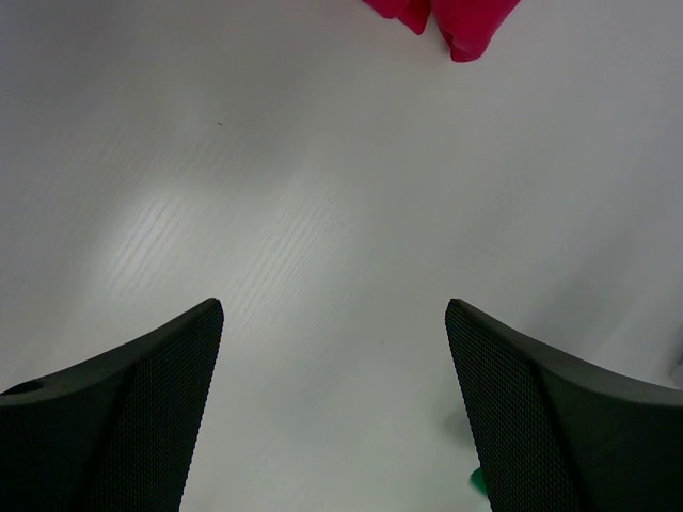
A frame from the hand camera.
the pink t-shirt at (470, 21) camera distance	21.6 cm.
the point at (112, 470) camera distance	7.8 cm.
the point at (336, 326) depth from viewpoint	32.3 cm.
camera depth of the point at (206, 38)	21.1 cm.
est. distance the point at (324, 258) to the pink t-shirt at (470, 21)	16.6 cm.
the point at (275, 299) depth estimate	29.1 cm.
the point at (324, 258) distance from viewpoint	29.3 cm.
